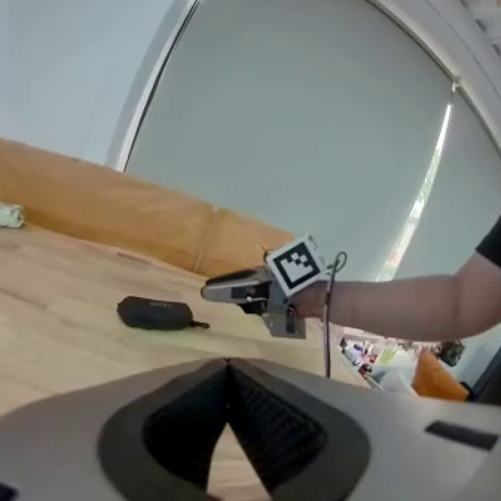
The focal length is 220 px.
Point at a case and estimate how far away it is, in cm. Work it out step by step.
Pixel: (152, 311)
Endpoints: (118, 310), (194, 320)
Apparent size = sqrt((194 - 118)**2 + (320 - 310)**2) = 77 px
True size ~ 16.1 cm
Depth = focal length * true size / apparent size = 220 * 16.1 / 77 = 46.0 cm
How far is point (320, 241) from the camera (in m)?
1.167
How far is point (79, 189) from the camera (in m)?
0.692
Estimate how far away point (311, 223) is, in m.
1.124
